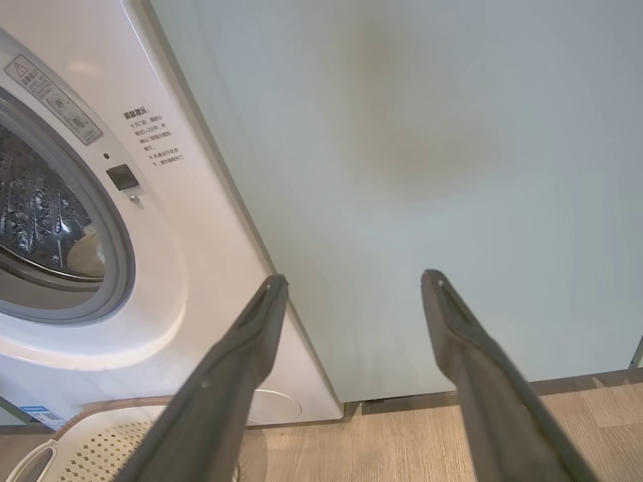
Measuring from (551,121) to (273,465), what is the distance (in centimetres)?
60.7

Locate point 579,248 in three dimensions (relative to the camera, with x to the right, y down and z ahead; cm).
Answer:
(25.9, 0.8, 30.0)

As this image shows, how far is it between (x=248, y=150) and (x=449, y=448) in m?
0.505

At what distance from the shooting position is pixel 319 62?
9.16 inches

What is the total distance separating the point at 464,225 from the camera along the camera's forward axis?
0.981 feet

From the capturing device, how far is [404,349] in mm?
410

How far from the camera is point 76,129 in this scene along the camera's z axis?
0.301 metres

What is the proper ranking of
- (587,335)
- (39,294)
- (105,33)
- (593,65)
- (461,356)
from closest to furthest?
(461,356), (593,65), (105,33), (587,335), (39,294)

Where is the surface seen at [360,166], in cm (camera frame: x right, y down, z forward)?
(3.3, -6.3, 27.5)

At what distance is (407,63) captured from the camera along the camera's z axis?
226 mm

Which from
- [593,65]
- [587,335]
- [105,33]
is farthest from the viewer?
[587,335]

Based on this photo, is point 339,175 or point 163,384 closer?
point 339,175

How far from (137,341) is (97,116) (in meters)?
0.315

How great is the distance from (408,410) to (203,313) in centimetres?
37.4

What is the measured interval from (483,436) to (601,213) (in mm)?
319

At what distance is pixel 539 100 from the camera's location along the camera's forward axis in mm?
228

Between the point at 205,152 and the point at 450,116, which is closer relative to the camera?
the point at 450,116

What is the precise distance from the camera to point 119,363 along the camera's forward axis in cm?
49.3

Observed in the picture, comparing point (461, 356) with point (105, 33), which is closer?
point (461, 356)

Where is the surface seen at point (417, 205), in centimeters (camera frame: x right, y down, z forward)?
(8.7, -3.2, 29.1)

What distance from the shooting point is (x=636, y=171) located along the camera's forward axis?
24.8 cm

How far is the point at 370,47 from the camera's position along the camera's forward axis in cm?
22.3

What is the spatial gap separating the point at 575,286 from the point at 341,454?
1.391ft
